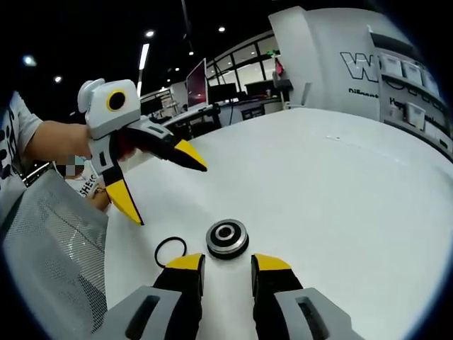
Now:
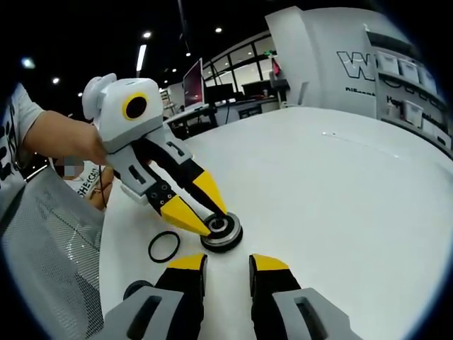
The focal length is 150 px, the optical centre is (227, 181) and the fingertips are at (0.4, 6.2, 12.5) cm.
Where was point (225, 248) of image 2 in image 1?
[232, 256]
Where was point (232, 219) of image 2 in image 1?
[239, 227]
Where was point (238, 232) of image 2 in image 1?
[245, 240]
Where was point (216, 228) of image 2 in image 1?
[223, 236]
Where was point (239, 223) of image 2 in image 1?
[245, 231]
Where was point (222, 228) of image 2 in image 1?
[229, 236]
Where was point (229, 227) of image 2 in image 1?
[236, 235]
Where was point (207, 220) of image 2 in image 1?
[213, 227]
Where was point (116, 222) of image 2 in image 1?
[121, 225]
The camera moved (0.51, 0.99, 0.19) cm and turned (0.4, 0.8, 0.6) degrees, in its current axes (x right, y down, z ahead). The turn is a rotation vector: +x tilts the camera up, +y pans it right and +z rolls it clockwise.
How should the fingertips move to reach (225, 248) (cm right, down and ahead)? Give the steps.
In image 1: (232, 256)
Lens distortion: small
Corrected for the turn = (232, 256) rotated by (-0.4, -0.8, -0.6) degrees = (231, 257)
Parallax in y = 257 − 248 = 9 px, too small to triangulate
Depth ≈ 13.2 cm
Right of the camera ≈ -0.2 cm
Down from the camera ≈ 6.3 cm
Offset = (right, down, depth) − fingertips = (-0.2, 6.3, 13.2) − (0.4, 6.2, 12.5) = (-0.6, 0.1, 0.7) cm
Between the fingers? maybe
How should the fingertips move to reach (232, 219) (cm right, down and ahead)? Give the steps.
In image 1: (239, 227)
Lens distortion: small
Corrected for the turn = (239, 227) rotated by (-0.4, -0.8, -0.6) degrees = (237, 228)
Parallax in y = 228 − 219 = 9 px, too small to triangulate
Depth ≈ 14.6 cm
Right of the camera = (x − centre x) × depth / focal length = (232 − 227) × 14.6 / 150 = 0.5 cm
Down from the camera = (y − centre y) × depth / focal length = (219 − 181) × 14.6 / 150 = 3.7 cm
Offset = (right, down, depth) − fingertips = (0.5, 3.7, 14.6) − (0.4, 6.2, 12.5) = (0.1, -2.5, 2.1) cm
Between the fingers? no
